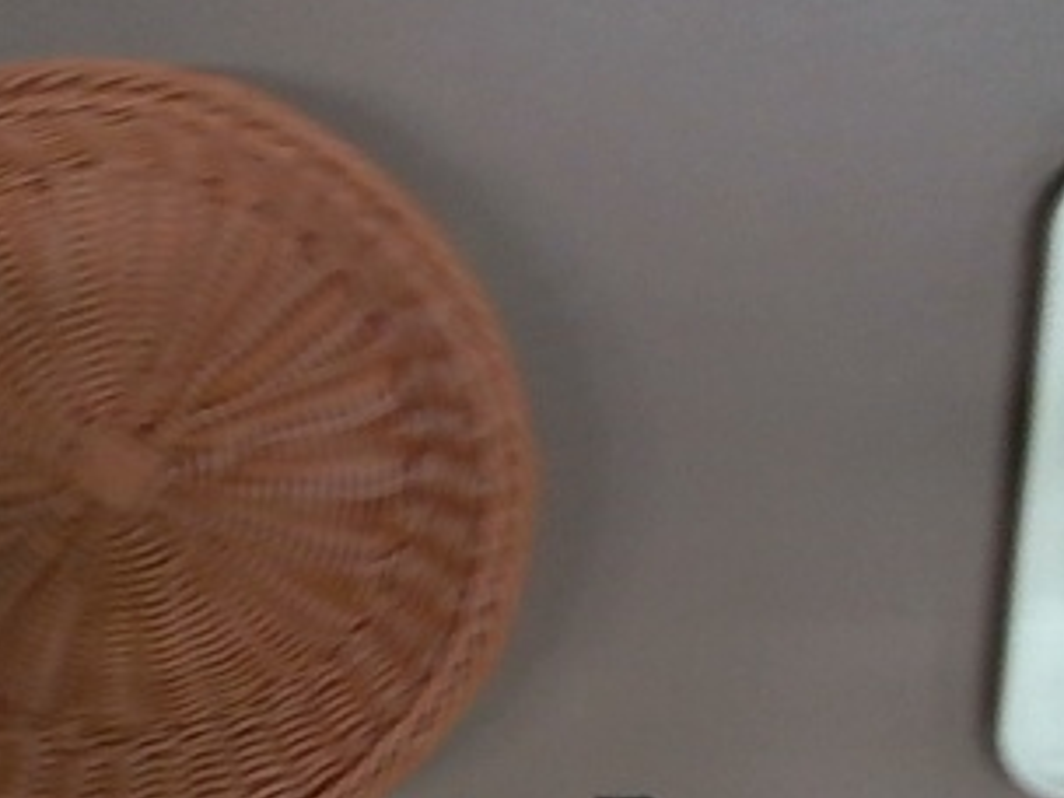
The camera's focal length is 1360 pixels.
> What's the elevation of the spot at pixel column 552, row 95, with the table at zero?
0 inches.
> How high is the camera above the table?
19 inches.
